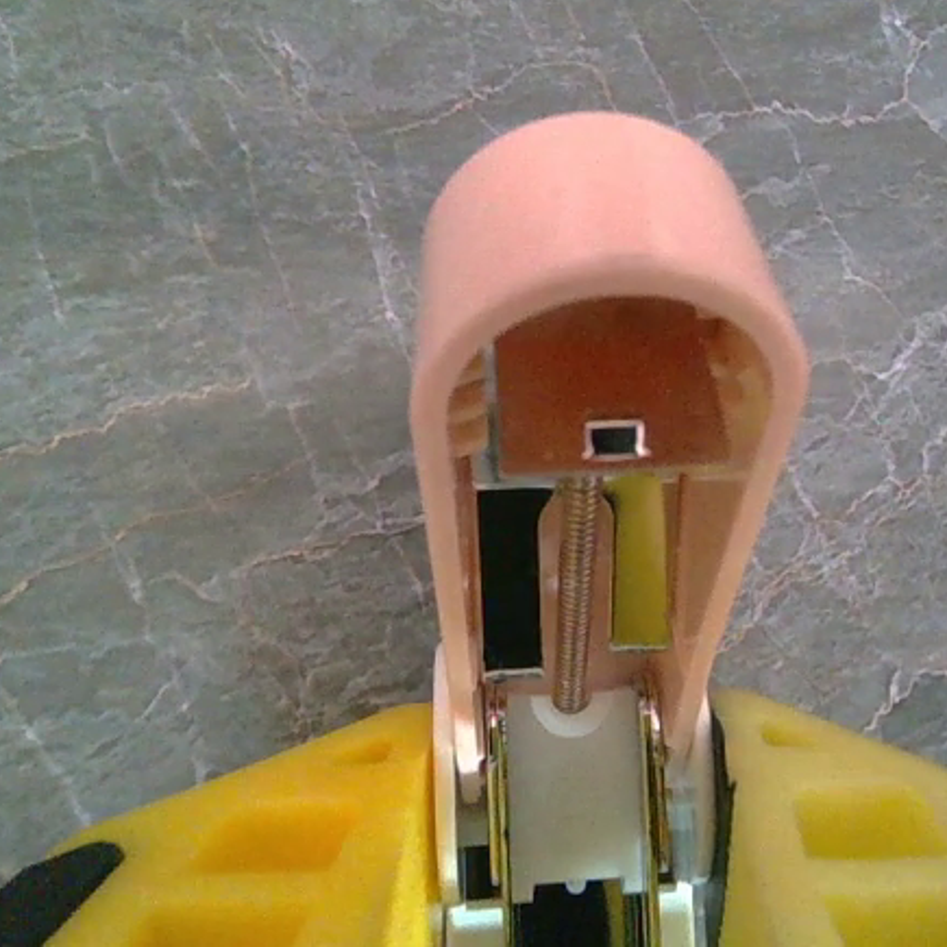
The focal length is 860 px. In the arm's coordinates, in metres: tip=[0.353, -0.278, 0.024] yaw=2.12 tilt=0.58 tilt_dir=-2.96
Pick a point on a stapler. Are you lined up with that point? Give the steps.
Stapler: at (586, 207)
Going straight down, the gripper lands at: (586, 743)
Error right in the picture ≈ -0.009 m
Error up in the picture ≈ 0.044 m
Picture right, in the arm's axes = (cos(yaw), sin(yaw)) = (cos(2.12), sin(2.12)) = (-0.522, 0.853)
Picture up, in the arm's axes = (-sin(yaw), cos(yaw)) = (-0.853, -0.522)
Move = error right · picture right + error up · picture up = -0.009 · (-0.522, 0.853) + 0.044 · (-0.853, -0.522) = (-0.033, -0.031) m
Goal = tip + move = (0.353, -0.278) + (-0.033, -0.031) = (0.320, -0.309) m
Length of the move = √((-0.033)² + (-0.031)²) = 0.045 m
Lined up (within 0.02 m)? 0.045 ≥ 0.02, so no
